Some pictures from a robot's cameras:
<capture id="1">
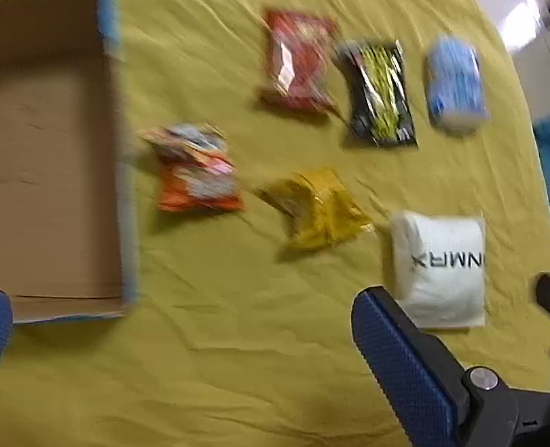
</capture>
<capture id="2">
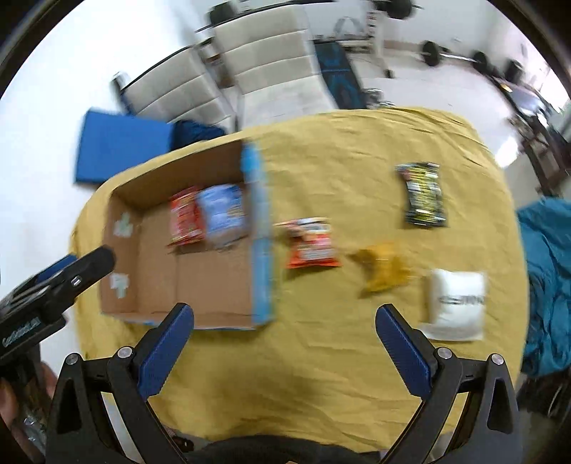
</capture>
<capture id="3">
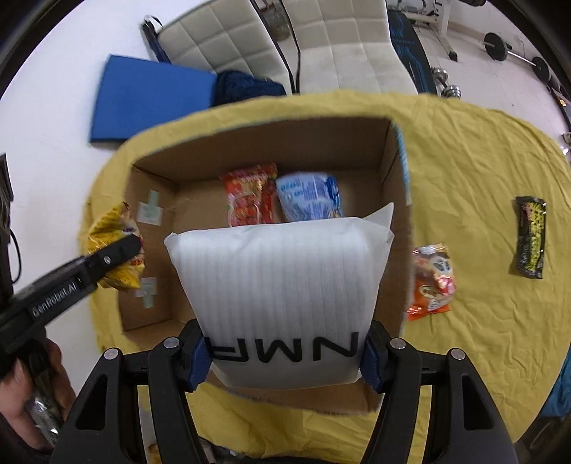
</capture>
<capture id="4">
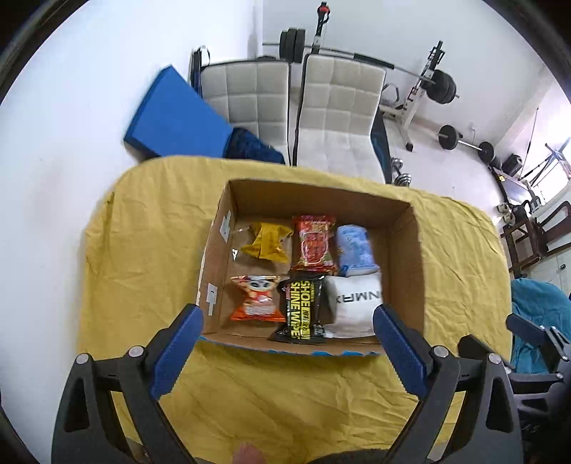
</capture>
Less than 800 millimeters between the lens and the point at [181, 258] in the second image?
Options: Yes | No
Yes
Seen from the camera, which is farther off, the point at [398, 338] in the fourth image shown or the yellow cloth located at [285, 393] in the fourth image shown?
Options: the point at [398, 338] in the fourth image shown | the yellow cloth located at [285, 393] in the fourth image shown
the yellow cloth located at [285, 393] in the fourth image shown
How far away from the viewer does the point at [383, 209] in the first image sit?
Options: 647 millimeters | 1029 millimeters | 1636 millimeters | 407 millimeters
407 millimeters
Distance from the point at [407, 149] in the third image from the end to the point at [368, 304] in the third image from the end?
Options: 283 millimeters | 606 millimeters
283 millimeters
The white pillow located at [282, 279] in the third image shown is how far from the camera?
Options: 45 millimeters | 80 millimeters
80 millimeters
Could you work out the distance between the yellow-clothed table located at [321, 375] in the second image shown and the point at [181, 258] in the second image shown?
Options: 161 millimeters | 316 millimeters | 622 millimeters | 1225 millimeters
316 millimeters
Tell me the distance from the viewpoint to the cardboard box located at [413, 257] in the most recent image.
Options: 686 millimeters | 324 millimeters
324 millimeters
